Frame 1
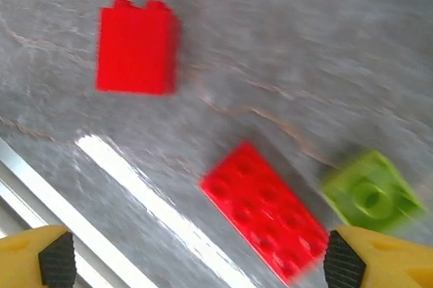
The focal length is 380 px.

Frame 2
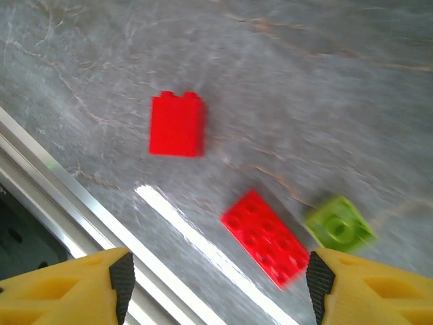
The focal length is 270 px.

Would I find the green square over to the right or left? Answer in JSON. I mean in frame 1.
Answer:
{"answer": "right"}
